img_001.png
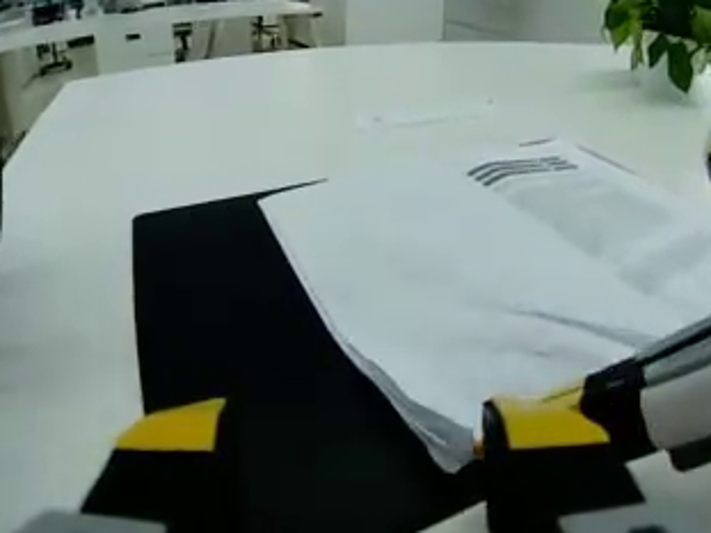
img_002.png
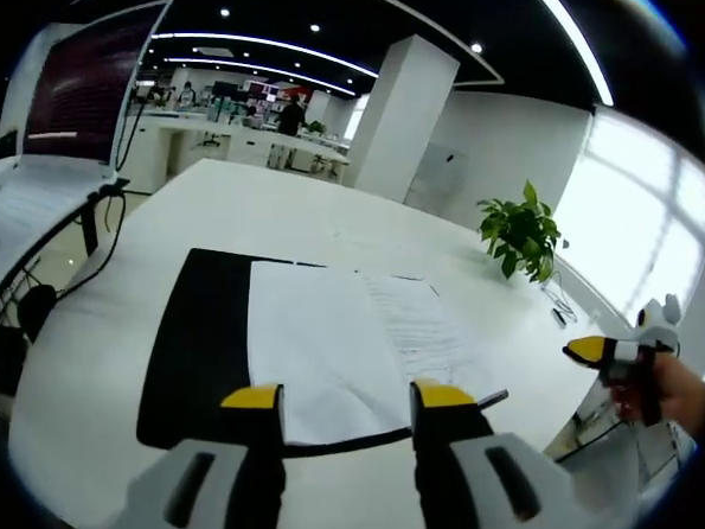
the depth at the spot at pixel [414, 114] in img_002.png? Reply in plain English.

Looking through the camera, the spot at pixel [414, 114] in img_002.png is about 2.527 metres away.

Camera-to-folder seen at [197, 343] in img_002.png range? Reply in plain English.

Looking through the camera, the folder seen at [197, 343] in img_002.png is about 0.227 metres away.

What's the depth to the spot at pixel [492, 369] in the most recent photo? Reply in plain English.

The estimated depth of the spot at pixel [492, 369] in the most recent photo from the camera is 0.352 metres.

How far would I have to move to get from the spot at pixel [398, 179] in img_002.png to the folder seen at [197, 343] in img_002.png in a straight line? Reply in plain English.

As the crow flies, the spot at pixel [398, 179] in img_002.png to the folder seen at [197, 343] in img_002.png is 3.101 metres.

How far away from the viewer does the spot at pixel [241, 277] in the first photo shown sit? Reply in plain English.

The spot at pixel [241, 277] in the first photo shown lies at roughly 0.321 metres from the camera.

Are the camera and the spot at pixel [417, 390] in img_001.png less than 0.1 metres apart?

Nope.

